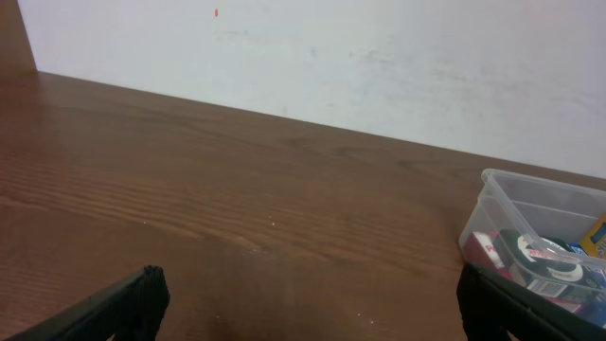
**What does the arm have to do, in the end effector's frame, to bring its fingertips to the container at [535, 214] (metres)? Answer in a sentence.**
It's 0.275 metres to the right, 0.134 metres down and 0.234 metres forward.

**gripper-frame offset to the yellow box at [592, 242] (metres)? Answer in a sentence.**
Move the gripper 0.336 metres to the right, 0.160 metres down and 0.213 metres forward.

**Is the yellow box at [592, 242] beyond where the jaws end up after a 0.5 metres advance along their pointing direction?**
Nope

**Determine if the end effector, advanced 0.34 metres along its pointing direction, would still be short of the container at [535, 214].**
Nope

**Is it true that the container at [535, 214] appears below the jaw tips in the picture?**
Nope.

